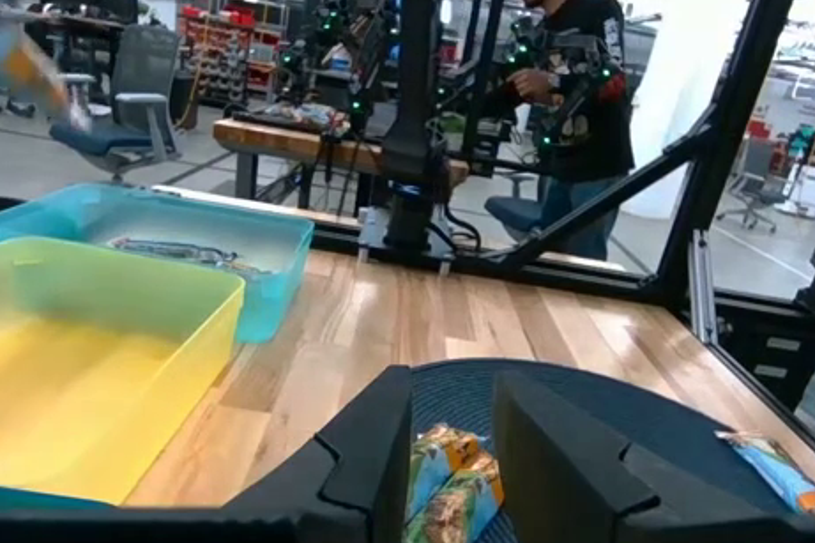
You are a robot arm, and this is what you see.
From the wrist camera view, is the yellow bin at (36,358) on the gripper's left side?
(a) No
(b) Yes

b

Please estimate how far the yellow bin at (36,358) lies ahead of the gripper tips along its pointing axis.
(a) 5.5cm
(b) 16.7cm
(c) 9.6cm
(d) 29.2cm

d

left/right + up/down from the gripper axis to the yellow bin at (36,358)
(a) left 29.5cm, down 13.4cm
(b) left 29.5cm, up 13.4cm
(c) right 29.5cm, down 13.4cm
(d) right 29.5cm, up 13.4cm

a

